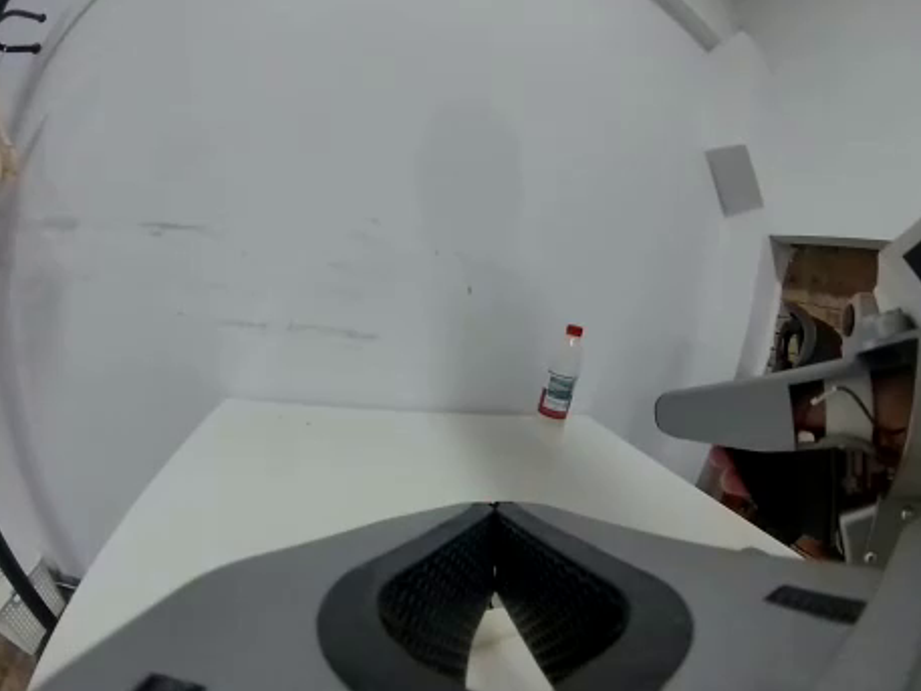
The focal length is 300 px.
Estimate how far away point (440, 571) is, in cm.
6.9
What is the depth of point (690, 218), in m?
0.808
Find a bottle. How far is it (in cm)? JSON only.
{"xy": [565, 365], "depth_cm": 59.6}
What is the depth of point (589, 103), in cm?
60.7
